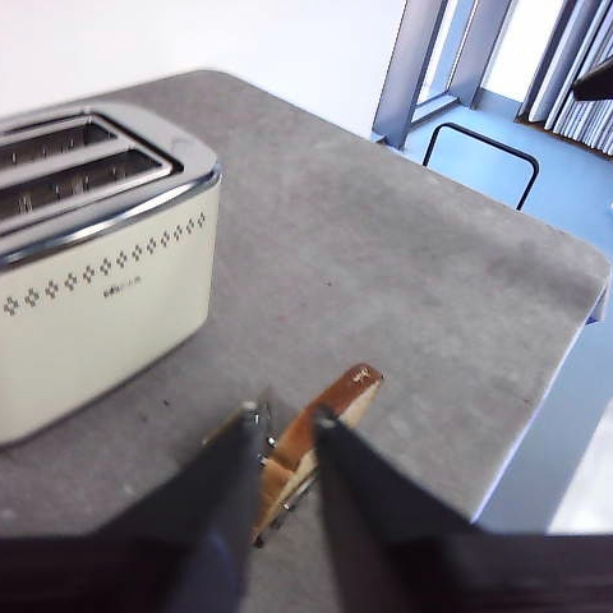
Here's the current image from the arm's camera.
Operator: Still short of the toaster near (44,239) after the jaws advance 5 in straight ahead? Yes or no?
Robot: yes
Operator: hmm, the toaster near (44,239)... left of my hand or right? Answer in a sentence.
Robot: The lateral correction needed for the toaster near (44,239) is to the left.
